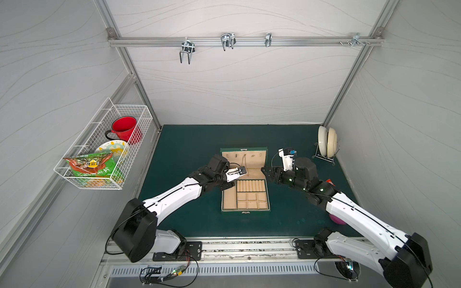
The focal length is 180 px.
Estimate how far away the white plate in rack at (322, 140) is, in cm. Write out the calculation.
Physical size ≈ 17.4 cm
Opposite edges: (322, 125), (322, 155)
Size in the image = 155 − 125 = 30 px
Depth = focal length × physical size / size in the image = 180 × 17.4 / 30 = 104.4 cm
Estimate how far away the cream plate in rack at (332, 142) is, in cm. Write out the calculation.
Physical size ≈ 16.3 cm
Opposite edges: (332, 127), (332, 157)
Size in the image = 157 − 127 = 30 px
Depth = focal length × physical size / size in the image = 180 × 16.3 / 30 = 97.8 cm
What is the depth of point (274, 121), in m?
1.232
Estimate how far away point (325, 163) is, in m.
1.027
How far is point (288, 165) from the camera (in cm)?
70.2
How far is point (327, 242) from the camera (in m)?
0.635
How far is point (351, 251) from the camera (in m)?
0.555
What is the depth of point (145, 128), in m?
0.768
